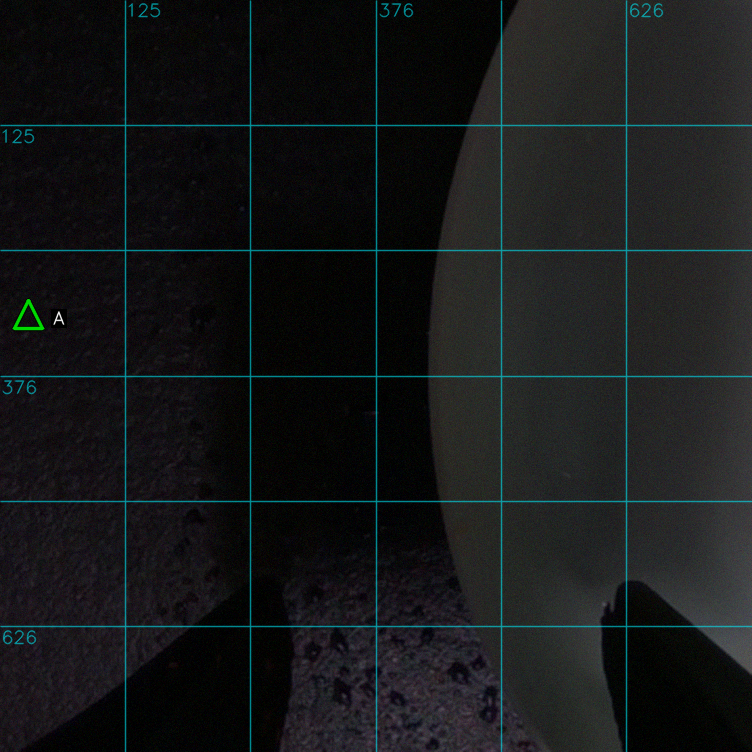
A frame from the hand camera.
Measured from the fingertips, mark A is 7.5 cm away.
